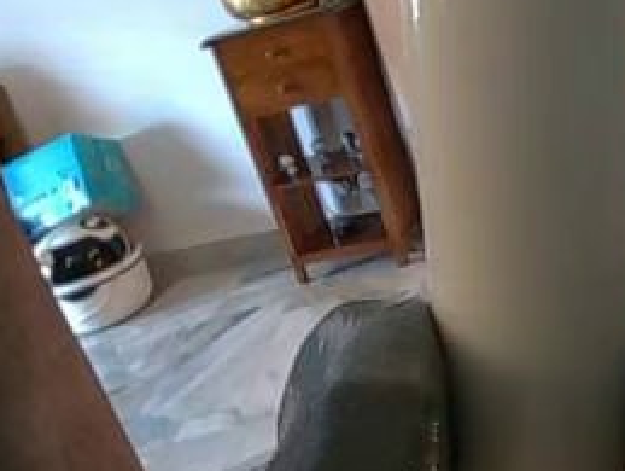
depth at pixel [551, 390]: 83mm.
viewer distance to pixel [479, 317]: 84mm.
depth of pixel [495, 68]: 75mm.
